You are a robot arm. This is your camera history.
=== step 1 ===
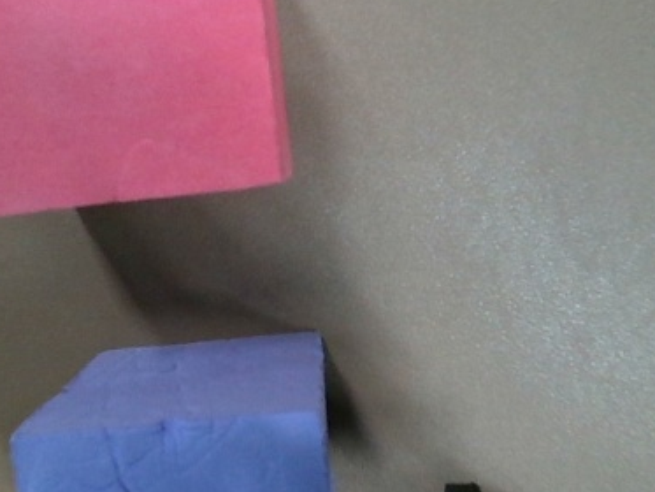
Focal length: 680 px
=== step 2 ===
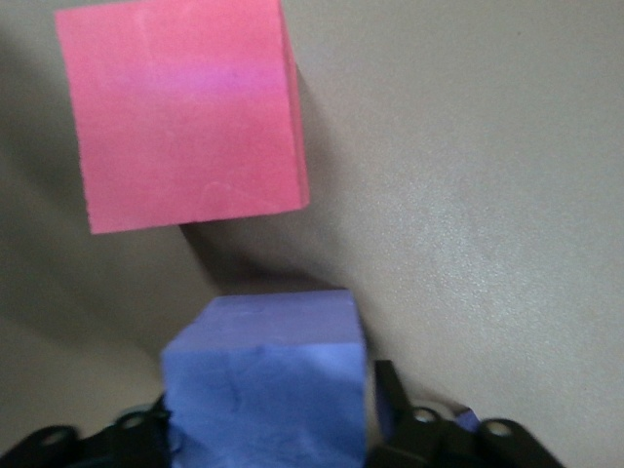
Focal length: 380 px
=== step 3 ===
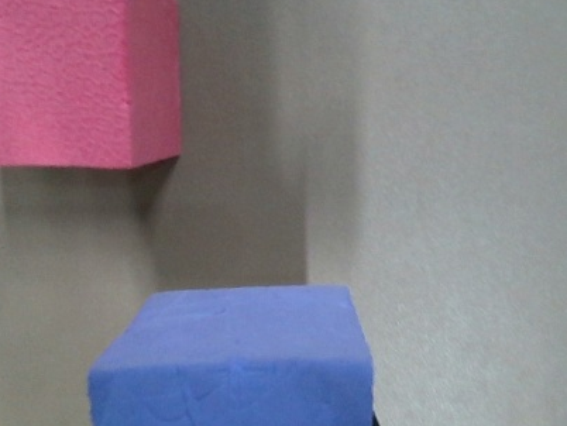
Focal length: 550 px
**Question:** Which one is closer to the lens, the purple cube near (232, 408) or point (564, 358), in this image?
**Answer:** the purple cube near (232, 408)

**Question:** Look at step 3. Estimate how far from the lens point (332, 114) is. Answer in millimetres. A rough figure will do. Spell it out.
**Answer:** two hundred thirteen millimetres

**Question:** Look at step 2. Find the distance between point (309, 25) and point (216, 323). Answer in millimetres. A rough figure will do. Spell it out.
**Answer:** one hundred twenty-one millimetres

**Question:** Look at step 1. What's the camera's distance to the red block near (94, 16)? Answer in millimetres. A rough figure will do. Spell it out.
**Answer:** one hundred twelve millimetres

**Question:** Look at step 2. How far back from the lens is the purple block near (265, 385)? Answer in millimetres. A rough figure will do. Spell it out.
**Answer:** one hundred six millimetres

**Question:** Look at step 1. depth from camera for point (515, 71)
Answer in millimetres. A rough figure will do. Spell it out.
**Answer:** one hundred seventy-four millimetres

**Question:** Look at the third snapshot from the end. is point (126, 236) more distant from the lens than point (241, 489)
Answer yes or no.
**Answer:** yes

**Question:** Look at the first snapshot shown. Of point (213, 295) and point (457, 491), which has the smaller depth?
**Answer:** point (457, 491)

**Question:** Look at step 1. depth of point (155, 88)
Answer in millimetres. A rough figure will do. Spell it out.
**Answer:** one hundred fourteen millimetres

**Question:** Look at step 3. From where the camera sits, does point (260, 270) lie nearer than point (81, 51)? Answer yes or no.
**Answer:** no

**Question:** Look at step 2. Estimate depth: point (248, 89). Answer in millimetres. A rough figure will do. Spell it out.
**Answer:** ninety-eight millimetres

